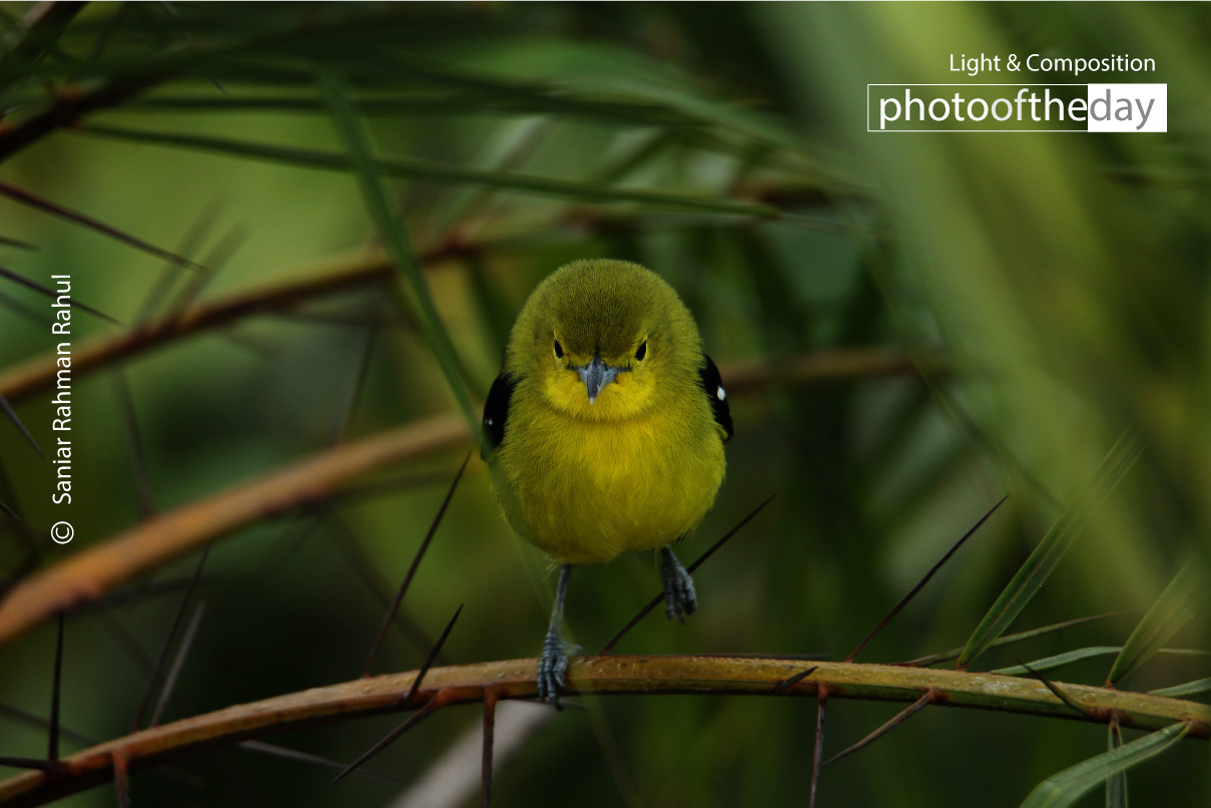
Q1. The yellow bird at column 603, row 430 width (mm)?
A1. Around 50 millimeters, I'd say.

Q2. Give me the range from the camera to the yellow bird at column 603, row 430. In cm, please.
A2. I'd say 27.6 centimeters.

